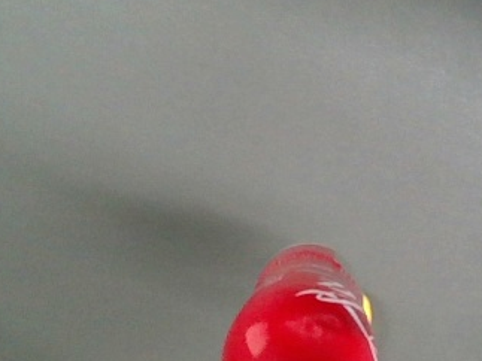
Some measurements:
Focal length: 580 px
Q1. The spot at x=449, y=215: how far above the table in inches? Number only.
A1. 0.0

